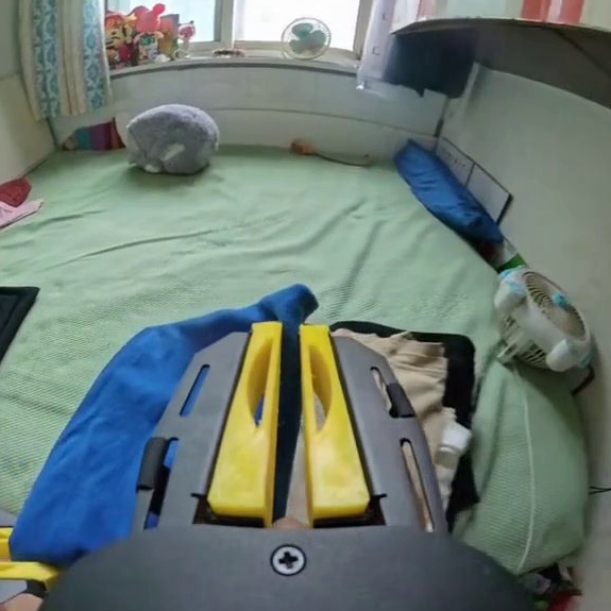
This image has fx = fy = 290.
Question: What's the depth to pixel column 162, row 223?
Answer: Roughly 0.814 m

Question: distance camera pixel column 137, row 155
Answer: Roughly 1.040 m

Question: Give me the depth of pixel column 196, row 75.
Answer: Roughly 1.133 m

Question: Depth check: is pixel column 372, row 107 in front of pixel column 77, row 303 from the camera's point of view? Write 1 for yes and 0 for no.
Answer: 0

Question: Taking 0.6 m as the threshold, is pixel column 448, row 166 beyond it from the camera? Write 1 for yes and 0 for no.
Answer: 1

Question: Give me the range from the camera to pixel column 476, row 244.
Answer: Roughly 0.923 m

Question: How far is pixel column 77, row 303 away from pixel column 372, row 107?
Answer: Roughly 1.455 m

